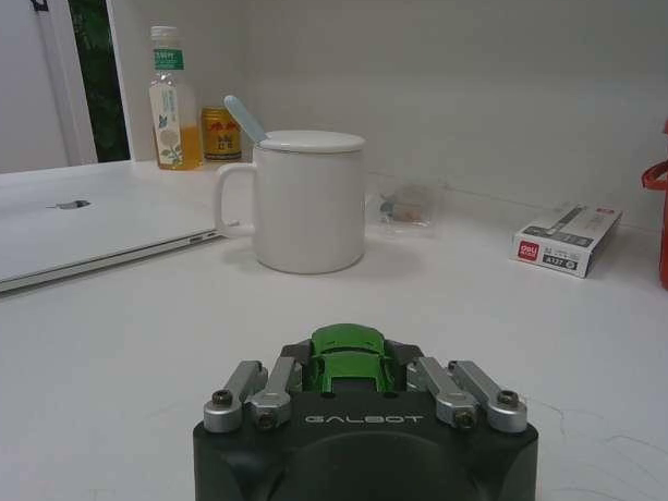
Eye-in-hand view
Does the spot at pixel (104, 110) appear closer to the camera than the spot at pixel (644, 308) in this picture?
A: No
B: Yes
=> A
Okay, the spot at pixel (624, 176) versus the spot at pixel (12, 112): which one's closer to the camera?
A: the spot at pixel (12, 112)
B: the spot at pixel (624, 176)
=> B
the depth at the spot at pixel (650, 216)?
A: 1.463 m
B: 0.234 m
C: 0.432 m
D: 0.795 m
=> C
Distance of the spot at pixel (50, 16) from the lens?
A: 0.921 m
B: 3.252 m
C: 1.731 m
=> C
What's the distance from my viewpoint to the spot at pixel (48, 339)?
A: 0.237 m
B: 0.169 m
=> A
